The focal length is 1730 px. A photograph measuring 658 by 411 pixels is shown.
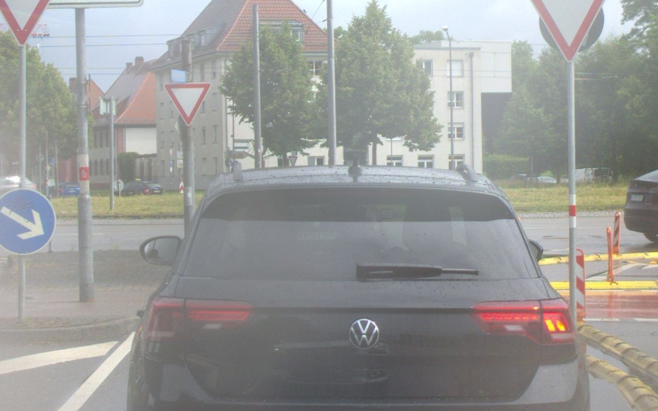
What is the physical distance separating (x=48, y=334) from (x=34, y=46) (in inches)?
387

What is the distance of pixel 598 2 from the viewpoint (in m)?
15.5

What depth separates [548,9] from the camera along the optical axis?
15.7 metres

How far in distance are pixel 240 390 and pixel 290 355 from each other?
22 cm

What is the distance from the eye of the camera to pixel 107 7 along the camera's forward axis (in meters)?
19.7

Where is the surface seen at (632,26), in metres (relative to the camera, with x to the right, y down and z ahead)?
(2.72, -1.59, 15.51)

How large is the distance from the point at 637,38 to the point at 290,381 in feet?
32.9

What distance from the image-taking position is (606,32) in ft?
51.2

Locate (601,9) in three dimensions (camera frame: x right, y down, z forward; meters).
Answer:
(2.44, -1.74, 15.51)

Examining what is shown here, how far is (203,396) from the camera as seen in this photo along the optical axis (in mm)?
6127

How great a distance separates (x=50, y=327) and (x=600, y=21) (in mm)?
10291

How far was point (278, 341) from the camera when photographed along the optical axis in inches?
240

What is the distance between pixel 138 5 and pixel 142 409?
551 inches

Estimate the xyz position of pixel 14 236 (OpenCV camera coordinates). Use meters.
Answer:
(-2.80, 0.27, 15.38)

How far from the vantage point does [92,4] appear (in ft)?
64.3

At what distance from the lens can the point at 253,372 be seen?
612 cm

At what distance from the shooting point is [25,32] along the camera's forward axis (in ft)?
50.7

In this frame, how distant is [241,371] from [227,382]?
0.06 metres
